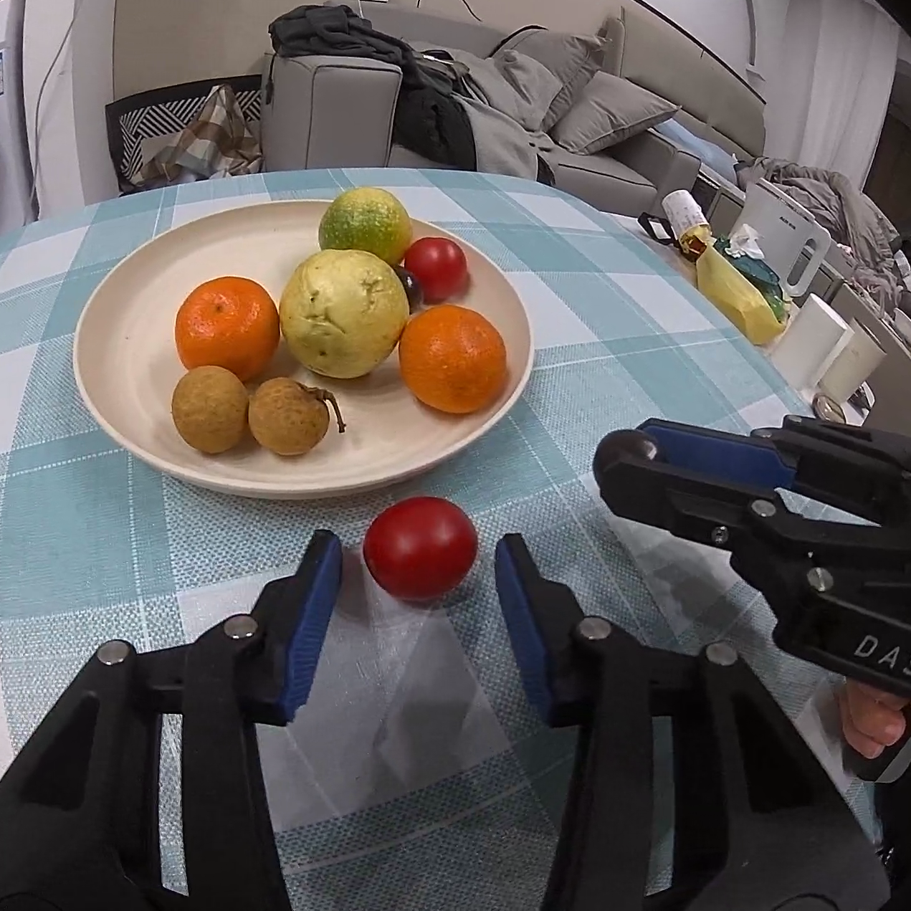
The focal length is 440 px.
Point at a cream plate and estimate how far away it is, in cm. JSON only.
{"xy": [129, 324], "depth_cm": 16.9}
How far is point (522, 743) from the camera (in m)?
0.100
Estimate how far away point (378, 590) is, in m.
0.126
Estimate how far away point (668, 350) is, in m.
0.250
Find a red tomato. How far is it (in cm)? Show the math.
Position in the image: (419, 547)
Edges: (381, 587), (460, 508)
Span in pixels = √((460 - 381)² + (587 - 508)²) = 112 px
Physical span ≈ 3.0 cm
Depth = focal length × physical span / span in pixels = 440 × 3.0 / 112 = 11.8 cm
